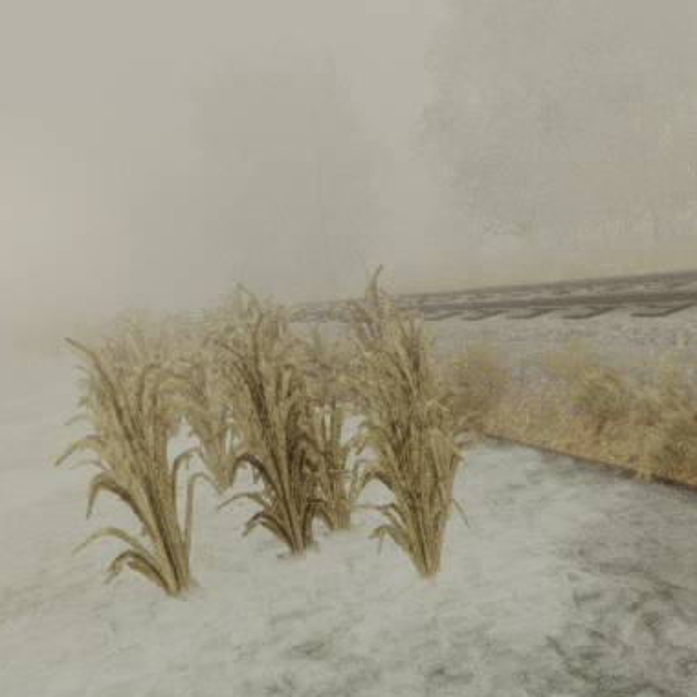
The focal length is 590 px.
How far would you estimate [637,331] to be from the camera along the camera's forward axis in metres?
6.05

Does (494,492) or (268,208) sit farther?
(268,208)

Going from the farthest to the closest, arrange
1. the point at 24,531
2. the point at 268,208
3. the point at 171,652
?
the point at 268,208 → the point at 24,531 → the point at 171,652

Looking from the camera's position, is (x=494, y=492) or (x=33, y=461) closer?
(x=494, y=492)

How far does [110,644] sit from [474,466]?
3.18 m

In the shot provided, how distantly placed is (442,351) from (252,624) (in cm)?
462

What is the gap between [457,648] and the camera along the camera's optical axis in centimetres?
315

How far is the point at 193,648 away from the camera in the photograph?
3805 millimetres

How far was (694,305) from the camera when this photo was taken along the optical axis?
21.1 ft

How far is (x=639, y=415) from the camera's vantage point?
185 inches

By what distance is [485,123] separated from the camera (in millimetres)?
27184

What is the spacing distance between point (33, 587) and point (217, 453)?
183 centimetres

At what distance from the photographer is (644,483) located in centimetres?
420

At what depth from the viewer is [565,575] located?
11.5ft

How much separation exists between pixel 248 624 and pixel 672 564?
2.65 m

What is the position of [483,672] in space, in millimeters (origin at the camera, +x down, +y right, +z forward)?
(1625, 688, 2932)

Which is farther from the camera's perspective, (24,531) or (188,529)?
(24,531)

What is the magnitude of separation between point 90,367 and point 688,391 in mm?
16884

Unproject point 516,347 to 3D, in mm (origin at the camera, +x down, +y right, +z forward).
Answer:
(-12, 2058, 6973)

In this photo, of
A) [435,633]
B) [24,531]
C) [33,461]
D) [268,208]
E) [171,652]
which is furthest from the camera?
[268,208]

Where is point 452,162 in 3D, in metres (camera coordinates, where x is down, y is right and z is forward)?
(-8.52, 4.83, 26.38)

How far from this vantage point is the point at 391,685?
3.03 metres

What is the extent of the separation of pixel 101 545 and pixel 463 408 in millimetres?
3808
